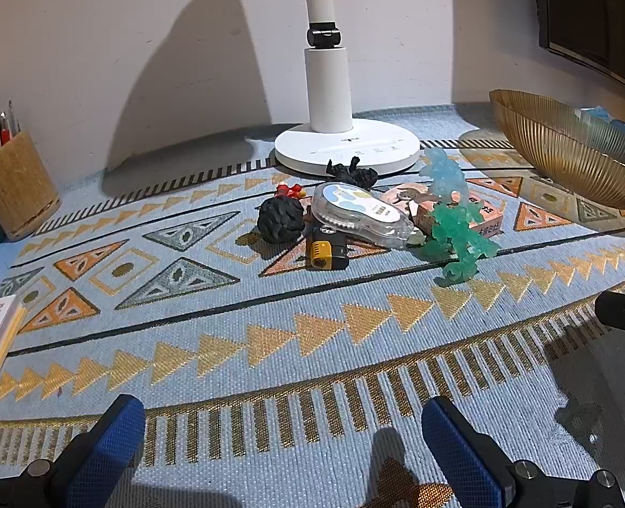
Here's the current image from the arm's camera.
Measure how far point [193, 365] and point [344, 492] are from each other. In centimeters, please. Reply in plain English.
Roughly 9.6 centimetres in a straight line.
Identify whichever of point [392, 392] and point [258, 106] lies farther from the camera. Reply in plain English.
That would be point [258, 106].
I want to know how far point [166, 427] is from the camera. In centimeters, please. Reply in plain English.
That's 12.6 centimetres.
